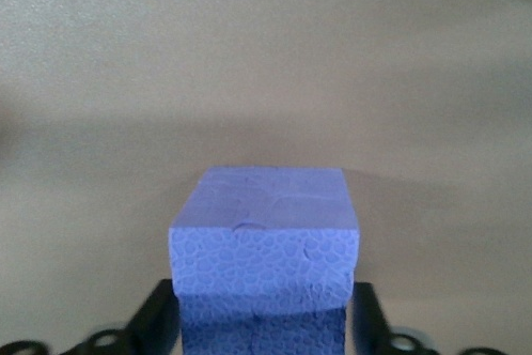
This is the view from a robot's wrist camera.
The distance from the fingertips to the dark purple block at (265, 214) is 5.4 centimetres.
